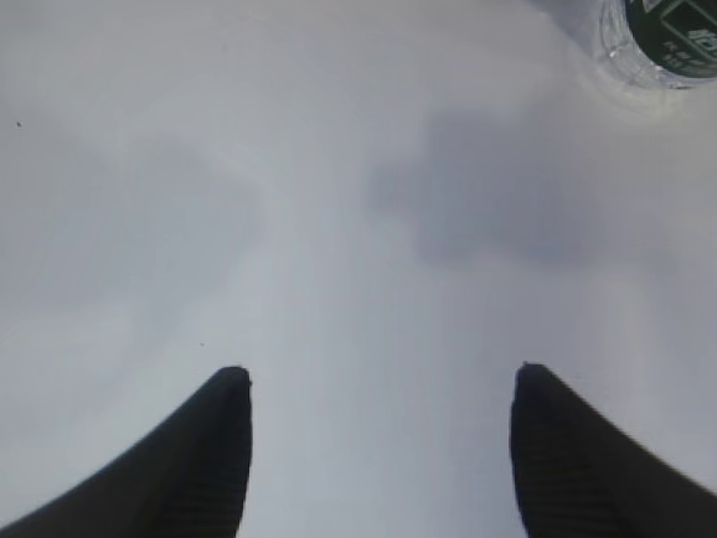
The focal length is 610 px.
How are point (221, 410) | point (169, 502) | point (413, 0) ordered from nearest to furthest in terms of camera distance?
point (169, 502) < point (221, 410) < point (413, 0)

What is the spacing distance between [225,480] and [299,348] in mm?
157

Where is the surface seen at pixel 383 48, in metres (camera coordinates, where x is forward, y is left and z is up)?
(0.258, -0.011, 0.094)

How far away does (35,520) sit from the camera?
72 mm

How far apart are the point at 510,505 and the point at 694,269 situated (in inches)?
5.05

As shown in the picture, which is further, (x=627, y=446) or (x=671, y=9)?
(x=671, y=9)

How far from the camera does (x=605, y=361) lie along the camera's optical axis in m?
0.263

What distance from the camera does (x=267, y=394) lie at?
260mm

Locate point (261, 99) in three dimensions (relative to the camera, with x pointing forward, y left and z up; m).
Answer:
(0.257, 0.041, 0.072)

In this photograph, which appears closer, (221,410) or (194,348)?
(221,410)

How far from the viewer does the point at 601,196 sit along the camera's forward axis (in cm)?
26.1

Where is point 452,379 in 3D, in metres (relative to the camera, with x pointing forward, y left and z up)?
(0.261, -0.040, -0.047)

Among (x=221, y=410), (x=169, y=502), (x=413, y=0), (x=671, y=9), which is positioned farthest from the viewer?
(x=413, y=0)

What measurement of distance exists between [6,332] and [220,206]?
0.330 feet

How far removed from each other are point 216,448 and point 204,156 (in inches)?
7.15

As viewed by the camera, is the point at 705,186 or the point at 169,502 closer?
the point at 169,502

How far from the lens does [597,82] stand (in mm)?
260

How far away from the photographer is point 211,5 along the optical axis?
10.07 inches

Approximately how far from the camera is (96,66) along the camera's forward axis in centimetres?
25.5

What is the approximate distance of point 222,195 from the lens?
0.258 metres

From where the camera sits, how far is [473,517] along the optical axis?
0.263m

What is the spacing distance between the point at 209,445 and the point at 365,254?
0.562 ft

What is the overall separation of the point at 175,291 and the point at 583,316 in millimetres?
174
